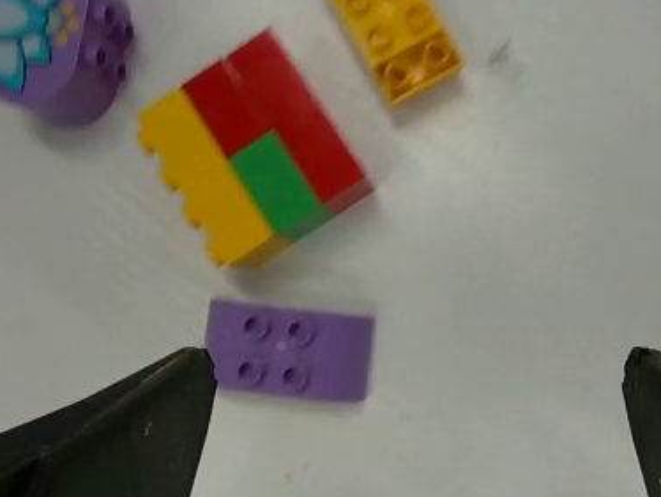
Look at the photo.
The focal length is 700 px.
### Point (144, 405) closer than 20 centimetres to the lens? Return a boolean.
True

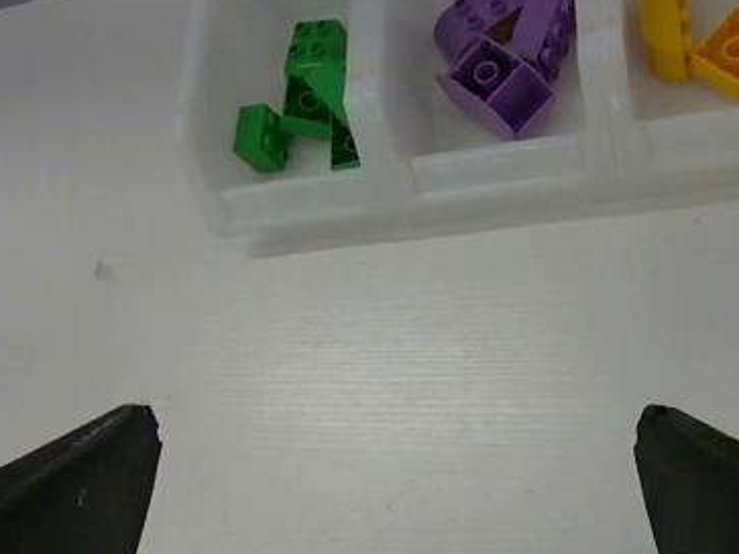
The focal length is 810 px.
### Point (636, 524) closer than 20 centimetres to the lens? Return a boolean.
False

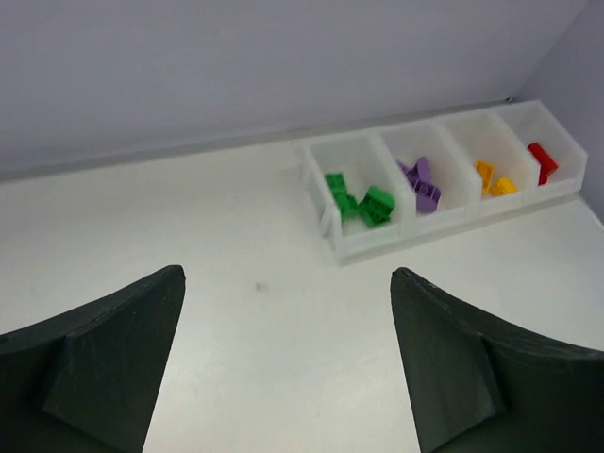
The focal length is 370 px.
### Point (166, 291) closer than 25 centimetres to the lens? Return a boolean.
True

